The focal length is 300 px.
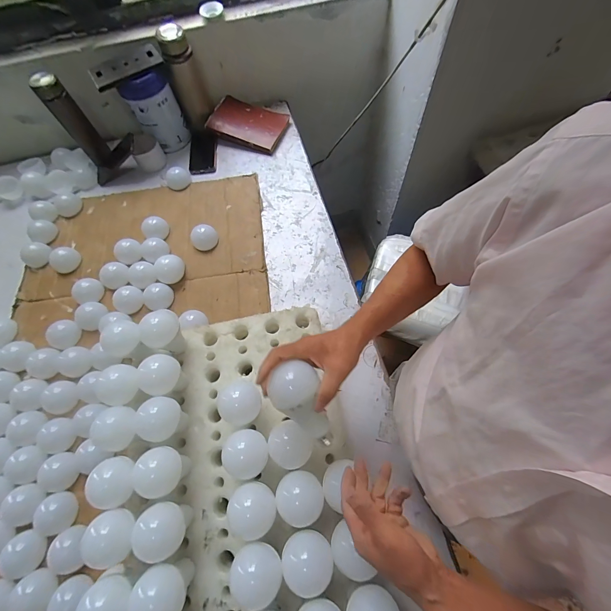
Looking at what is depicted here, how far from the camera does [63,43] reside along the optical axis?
0.77 metres

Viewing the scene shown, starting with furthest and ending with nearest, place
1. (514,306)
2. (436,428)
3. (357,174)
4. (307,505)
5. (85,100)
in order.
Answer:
1. (357,174)
2. (85,100)
3. (307,505)
4. (436,428)
5. (514,306)

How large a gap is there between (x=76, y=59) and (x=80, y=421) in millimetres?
874

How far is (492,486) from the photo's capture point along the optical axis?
269mm

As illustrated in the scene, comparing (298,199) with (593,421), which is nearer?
(593,421)

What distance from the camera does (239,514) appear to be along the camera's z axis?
1.326 ft

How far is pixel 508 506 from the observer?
0.870 ft

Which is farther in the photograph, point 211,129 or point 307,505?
point 211,129

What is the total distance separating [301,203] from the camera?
2.643 feet

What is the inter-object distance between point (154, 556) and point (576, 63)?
4.545 ft

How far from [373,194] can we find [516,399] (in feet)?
3.87

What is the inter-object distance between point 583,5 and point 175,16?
956 mm

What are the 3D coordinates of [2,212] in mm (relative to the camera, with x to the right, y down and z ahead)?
(-851, -261, 857)

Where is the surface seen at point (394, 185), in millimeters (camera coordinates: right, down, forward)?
(315, -425, 1079)

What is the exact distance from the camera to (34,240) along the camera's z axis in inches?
30.43

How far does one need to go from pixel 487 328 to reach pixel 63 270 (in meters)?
0.91

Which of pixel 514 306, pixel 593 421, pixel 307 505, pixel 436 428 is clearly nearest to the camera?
pixel 593 421

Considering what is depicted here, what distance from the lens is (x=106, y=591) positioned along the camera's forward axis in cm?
39.1

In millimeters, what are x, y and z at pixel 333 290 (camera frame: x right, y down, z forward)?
(66, -35, 707)

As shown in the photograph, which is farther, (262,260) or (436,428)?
(262,260)

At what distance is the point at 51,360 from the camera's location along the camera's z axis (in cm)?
65.7

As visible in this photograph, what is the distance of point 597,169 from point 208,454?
0.58 meters

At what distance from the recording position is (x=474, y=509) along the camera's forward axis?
1.003ft
